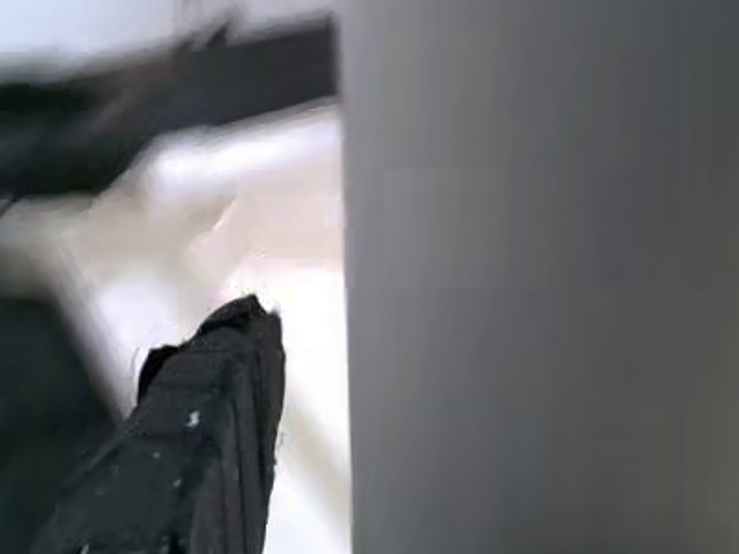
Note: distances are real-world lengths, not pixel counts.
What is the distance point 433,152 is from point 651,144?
1.3 centimetres

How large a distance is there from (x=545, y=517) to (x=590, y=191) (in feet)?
0.083

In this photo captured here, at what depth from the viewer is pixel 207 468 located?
0.067 meters

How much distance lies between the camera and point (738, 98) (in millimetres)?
42

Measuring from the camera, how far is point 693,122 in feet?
0.141

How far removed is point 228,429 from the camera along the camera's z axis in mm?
72

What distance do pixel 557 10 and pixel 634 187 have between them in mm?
11

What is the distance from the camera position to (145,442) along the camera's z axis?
0.230ft

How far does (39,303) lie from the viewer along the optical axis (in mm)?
371

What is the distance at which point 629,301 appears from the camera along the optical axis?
0.046 meters

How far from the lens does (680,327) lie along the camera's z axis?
46mm

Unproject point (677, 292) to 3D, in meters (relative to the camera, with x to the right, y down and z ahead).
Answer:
(0.019, 0.001, 0.045)

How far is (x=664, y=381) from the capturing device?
0.048 m

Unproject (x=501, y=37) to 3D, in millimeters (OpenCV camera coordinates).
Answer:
(8, -14, 44)

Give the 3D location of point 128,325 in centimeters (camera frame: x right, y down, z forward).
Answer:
(-11.2, 2.3, 35.1)
